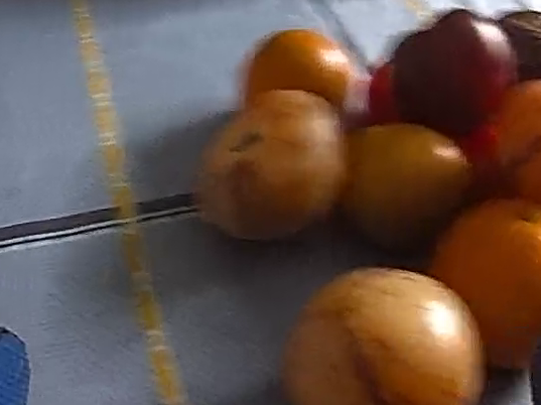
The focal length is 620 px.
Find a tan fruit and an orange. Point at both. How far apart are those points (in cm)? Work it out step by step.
Tan fruit: at (385, 351), depth ≈ 12.0 cm
Orange: at (295, 59), depth ≈ 20.3 cm
Gap in the image plane ≈ 7.4 cm
Depth gap = 20.3 - 12.0 = 8.3 cm
Distance = √(gap in the image plane² + depth gap²) = √(7.4² + 8.3²) = 11.1 cm
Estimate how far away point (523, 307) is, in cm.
13.6
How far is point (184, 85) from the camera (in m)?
0.236
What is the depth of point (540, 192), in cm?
15.3
